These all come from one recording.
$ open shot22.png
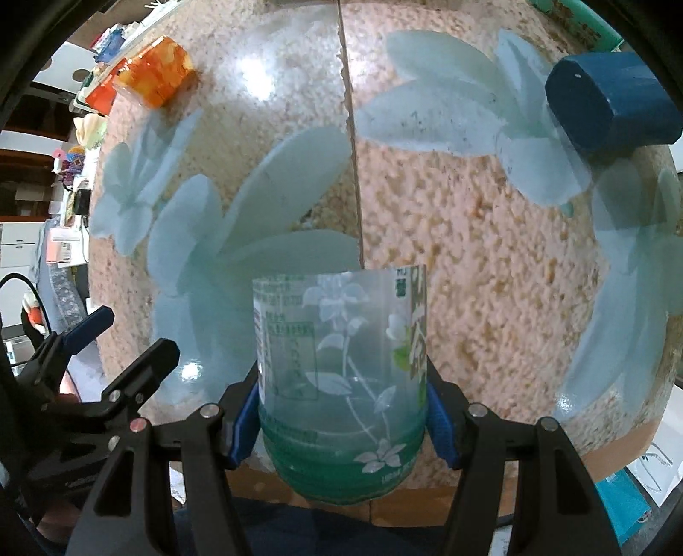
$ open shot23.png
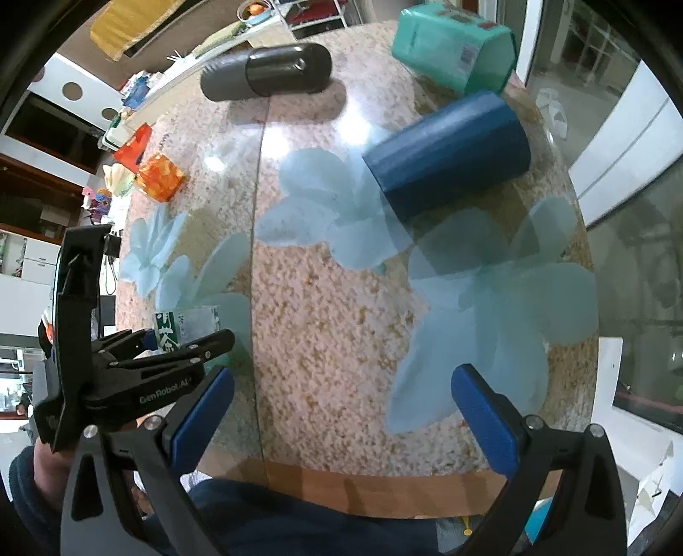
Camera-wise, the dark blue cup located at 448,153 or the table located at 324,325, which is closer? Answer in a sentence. Weighing the dark blue cup located at 448,153 against the table located at 324,325 for camera distance, the nearer is the dark blue cup.
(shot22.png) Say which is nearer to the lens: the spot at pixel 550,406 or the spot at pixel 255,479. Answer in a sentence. Weighing the spot at pixel 550,406 against the spot at pixel 255,479 for camera distance, the nearer is the spot at pixel 550,406.
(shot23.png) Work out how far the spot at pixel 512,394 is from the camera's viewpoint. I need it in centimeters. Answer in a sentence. Looking through the camera, the spot at pixel 512,394 is about 16.8 centimeters away.
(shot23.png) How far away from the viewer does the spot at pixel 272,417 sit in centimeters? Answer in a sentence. The spot at pixel 272,417 sits 22.4 centimeters from the camera.
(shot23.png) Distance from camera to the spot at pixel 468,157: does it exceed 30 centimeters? no
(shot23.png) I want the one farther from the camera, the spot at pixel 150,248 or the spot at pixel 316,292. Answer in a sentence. When the spot at pixel 150,248 and the spot at pixel 316,292 are compared by camera distance, the farther is the spot at pixel 150,248.
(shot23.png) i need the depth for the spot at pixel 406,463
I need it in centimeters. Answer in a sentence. Looking through the camera, the spot at pixel 406,463 is about 18.5 centimeters away.
